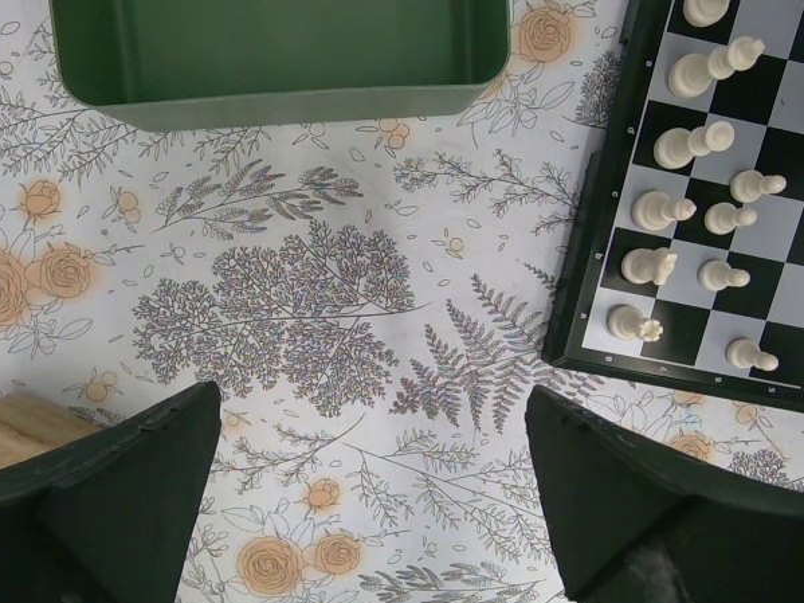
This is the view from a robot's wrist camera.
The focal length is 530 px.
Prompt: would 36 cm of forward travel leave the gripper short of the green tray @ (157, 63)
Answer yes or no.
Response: No.

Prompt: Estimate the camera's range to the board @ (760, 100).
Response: Approximately 26 cm.

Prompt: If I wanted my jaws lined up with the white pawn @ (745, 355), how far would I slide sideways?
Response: Right 20 cm.

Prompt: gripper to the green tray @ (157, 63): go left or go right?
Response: Left.

